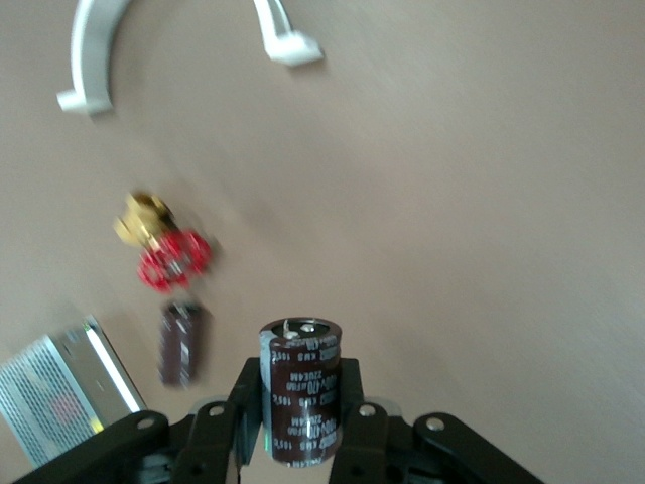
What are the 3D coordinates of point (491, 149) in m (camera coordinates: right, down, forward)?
(0.097, -0.056, 0.227)

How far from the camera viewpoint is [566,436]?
0.801 feet

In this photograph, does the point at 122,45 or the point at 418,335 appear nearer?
the point at 418,335

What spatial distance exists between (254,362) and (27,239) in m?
0.33

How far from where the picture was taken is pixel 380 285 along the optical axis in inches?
10.35

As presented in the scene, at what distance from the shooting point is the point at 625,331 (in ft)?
0.73

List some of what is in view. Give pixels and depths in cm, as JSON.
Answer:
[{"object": "red valve", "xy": [172, 257], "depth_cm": 26.4}, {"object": "dark brown capacitor", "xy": [300, 388], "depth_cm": 13.5}]

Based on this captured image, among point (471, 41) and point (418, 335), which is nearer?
point (471, 41)

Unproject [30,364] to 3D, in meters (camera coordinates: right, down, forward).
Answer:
(-0.250, 0.100, 0.328)

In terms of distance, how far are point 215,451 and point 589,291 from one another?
8.85 inches

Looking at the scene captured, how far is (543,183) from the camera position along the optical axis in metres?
0.22

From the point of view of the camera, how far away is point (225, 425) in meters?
0.11

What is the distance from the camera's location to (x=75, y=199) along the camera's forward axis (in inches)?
13.06

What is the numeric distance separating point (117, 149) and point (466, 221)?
0.27m

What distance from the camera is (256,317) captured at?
0.976ft

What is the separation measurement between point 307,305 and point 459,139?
149 mm

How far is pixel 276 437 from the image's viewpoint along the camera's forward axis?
14.0 cm

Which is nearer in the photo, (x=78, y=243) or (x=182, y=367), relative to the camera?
(x=182, y=367)
